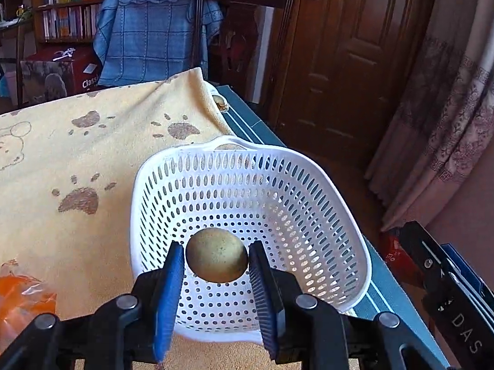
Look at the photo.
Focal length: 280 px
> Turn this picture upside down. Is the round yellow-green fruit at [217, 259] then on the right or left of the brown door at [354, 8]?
Right.
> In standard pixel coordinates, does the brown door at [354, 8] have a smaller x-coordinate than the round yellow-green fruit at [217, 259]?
No.
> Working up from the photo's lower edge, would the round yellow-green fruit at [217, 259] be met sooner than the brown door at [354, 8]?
Yes.
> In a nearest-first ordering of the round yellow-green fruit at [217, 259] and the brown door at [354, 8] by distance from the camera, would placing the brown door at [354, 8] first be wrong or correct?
Wrong.
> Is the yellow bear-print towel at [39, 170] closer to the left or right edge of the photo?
Left.
